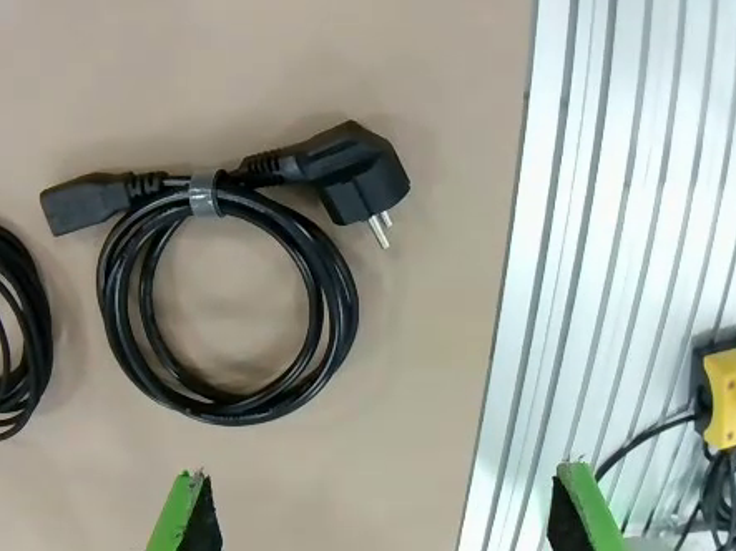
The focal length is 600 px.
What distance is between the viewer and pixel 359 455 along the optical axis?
12.56 inches

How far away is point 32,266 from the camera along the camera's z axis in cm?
26.9

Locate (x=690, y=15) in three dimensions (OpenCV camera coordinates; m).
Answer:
(0.241, -0.203, 0.384)

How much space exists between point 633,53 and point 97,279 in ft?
1.258

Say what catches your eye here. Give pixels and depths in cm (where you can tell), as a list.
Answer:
- table [269,50]: 24.9 cm
- banded cable [228,307]

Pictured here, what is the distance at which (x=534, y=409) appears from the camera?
1.599 feet

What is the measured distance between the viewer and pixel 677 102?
0.407m

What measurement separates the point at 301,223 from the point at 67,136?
121 millimetres

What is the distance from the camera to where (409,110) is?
261 mm

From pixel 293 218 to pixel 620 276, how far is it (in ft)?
1.009

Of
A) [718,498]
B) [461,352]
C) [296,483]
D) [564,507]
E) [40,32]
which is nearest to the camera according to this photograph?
[564,507]

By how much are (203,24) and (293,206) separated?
93 millimetres

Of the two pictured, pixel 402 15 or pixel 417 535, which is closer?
pixel 402 15

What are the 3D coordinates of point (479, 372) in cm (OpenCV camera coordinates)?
(5.8, 5.0, 30.6)

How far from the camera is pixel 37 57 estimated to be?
9.46 inches

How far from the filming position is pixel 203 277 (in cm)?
28.1

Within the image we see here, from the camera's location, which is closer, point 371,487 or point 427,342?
point 427,342

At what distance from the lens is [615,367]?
1.577ft
